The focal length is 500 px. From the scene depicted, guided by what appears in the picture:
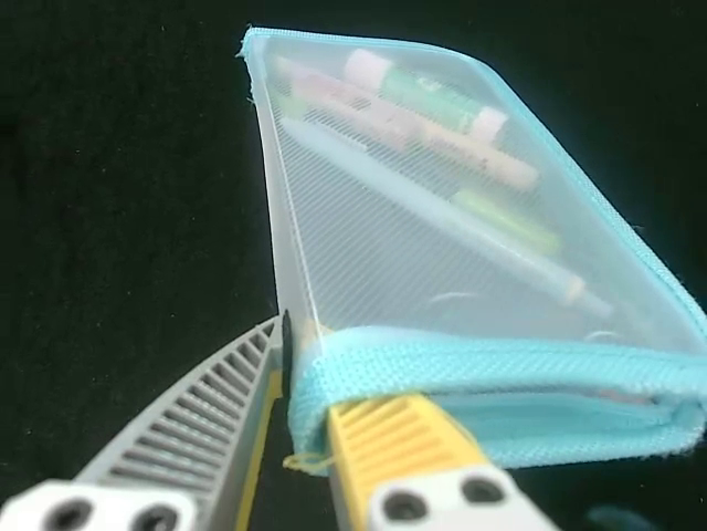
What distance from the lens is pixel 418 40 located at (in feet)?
0.92

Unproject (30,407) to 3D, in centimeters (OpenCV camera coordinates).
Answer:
(-14.1, 6.7, 22.9)

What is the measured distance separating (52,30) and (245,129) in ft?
0.37

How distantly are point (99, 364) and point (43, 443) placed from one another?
41 millimetres

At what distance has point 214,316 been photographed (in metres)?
0.24

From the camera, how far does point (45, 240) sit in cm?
24.2

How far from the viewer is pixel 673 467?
0.25 m

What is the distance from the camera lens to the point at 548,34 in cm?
29.0

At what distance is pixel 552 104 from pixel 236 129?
0.17 metres

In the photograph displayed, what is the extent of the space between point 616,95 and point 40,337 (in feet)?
1.08

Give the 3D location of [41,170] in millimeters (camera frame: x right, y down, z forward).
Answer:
(-147, -43, 247)

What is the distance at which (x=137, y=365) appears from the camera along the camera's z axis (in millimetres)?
236

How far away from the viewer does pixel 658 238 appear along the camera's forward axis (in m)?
0.28

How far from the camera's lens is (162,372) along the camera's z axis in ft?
0.78

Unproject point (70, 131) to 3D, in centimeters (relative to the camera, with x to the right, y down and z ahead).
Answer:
(-13.6, -6.4, 25.2)

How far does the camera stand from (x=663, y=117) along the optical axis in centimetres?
28.8

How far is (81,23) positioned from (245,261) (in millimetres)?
153

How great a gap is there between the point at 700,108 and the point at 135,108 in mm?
316
